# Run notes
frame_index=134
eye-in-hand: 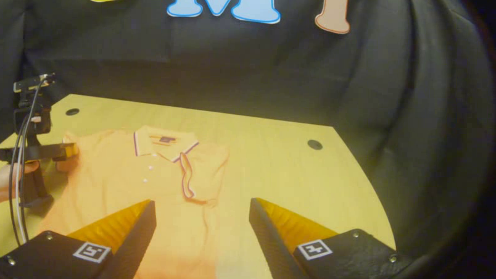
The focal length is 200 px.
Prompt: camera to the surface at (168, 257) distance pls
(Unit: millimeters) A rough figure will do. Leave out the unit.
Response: 249

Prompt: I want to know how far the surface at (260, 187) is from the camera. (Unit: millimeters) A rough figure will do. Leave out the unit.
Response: 433

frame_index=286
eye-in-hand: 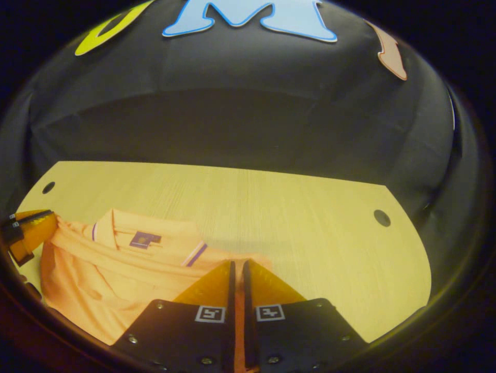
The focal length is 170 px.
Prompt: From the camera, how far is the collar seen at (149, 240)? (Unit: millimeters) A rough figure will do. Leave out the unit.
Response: 177

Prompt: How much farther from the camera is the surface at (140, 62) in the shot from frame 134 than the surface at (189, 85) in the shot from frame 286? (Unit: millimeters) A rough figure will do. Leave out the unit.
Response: 316

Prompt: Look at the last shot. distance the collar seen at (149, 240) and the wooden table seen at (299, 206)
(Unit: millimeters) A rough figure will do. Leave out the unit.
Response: 241

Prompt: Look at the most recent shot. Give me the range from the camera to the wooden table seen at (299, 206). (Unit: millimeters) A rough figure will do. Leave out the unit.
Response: 277

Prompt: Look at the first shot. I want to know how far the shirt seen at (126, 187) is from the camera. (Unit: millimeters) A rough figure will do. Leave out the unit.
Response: 333

